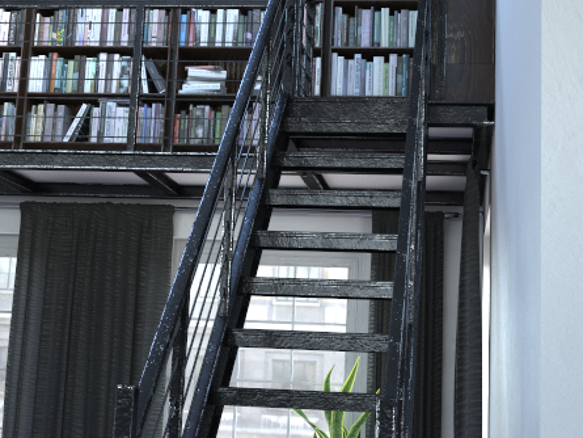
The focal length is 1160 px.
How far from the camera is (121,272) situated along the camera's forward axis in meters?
6.79

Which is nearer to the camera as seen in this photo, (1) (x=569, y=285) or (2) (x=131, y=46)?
(1) (x=569, y=285)

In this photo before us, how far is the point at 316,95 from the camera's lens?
6578 mm

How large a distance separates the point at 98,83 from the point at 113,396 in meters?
1.81

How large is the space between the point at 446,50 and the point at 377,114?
15.5 inches

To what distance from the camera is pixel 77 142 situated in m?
6.73

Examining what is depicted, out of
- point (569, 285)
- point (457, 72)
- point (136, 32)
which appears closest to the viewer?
point (569, 285)

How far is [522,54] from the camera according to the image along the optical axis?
106 inches

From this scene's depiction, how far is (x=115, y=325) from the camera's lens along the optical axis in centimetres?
674

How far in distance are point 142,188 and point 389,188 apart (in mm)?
1470

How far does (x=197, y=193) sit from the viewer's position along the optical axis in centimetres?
683

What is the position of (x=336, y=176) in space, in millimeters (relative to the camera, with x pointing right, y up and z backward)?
(243, 234, -6331)

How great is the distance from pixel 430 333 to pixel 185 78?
2092 mm

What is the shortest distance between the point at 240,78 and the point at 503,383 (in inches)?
152

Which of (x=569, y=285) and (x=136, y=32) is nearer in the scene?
(x=569, y=285)

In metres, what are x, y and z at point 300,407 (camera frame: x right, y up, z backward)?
(0.03, -0.53, -3.33)

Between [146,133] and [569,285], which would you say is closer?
[569,285]

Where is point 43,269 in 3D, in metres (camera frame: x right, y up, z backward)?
(-1.46, -0.29, -6.86)

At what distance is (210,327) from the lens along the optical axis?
272 inches

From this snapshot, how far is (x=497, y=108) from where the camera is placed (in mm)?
4403

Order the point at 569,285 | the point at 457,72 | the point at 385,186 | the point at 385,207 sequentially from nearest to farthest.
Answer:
the point at 569,285 < the point at 385,207 < the point at 457,72 < the point at 385,186

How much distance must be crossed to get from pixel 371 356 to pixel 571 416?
15.0 feet

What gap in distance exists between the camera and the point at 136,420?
255 cm
